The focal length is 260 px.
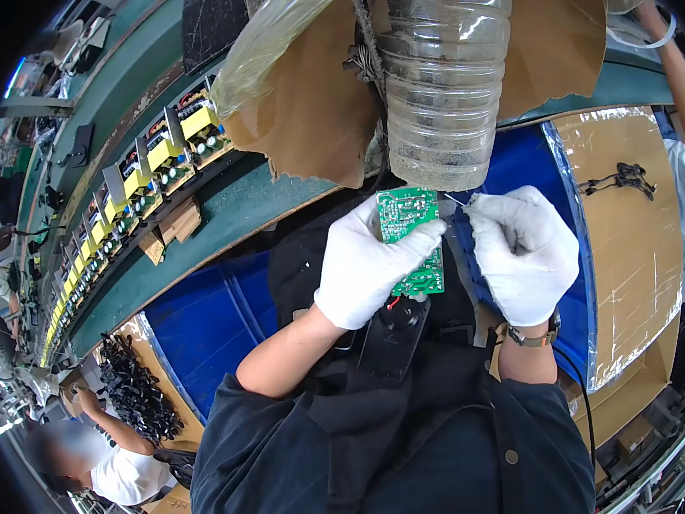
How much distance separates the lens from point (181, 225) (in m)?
0.29

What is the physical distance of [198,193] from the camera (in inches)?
11.46

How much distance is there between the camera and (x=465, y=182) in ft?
0.44

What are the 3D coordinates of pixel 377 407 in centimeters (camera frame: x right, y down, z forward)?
(3.0, 13.8, 21.2)

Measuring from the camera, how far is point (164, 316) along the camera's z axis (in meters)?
0.45

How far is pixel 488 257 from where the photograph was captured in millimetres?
153

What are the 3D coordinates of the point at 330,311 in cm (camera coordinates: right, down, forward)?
(-1.0, 4.4, 21.0)

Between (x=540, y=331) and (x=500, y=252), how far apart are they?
12.2cm

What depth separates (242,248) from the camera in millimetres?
867

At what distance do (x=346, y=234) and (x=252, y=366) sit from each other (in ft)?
0.70

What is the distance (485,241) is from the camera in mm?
155

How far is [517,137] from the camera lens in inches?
12.72

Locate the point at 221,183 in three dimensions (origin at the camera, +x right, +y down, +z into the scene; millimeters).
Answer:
(-149, -91, 289)

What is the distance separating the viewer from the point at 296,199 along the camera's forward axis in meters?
0.28

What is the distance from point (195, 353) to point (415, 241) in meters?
0.53
